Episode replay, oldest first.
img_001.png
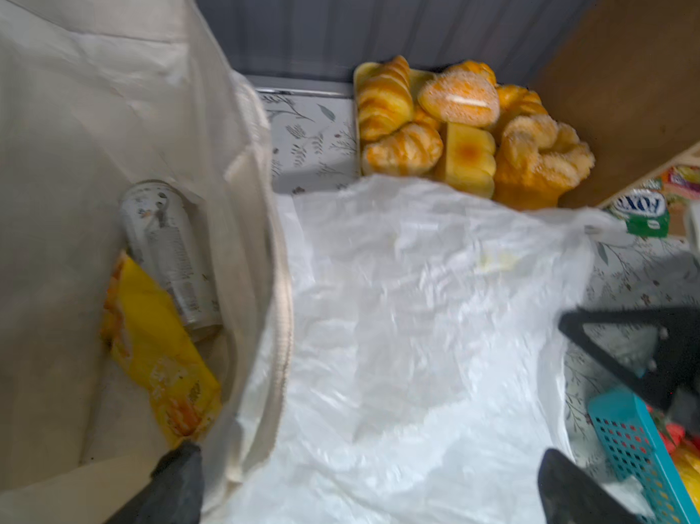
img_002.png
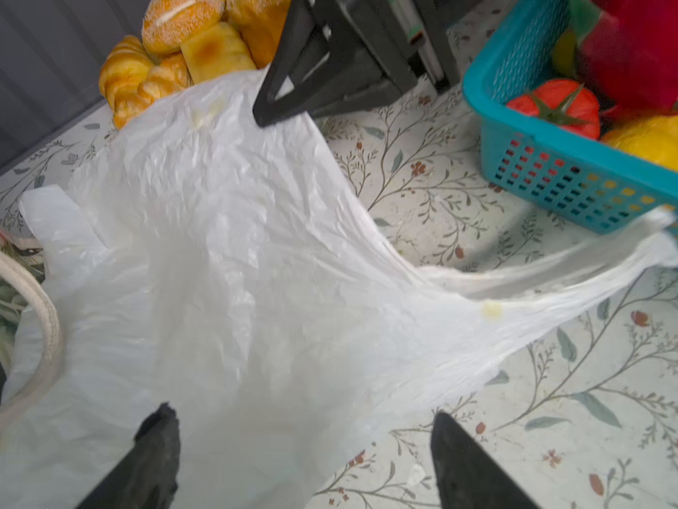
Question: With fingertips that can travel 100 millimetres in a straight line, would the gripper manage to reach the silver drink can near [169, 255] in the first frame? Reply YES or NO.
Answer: NO

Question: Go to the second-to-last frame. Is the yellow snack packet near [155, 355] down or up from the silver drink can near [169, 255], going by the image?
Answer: down

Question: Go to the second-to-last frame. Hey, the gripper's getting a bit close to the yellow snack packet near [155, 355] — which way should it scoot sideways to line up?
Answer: left

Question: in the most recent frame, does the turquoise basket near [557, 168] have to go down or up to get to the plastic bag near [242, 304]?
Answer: down

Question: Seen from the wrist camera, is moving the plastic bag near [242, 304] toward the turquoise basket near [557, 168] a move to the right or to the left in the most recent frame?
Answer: right

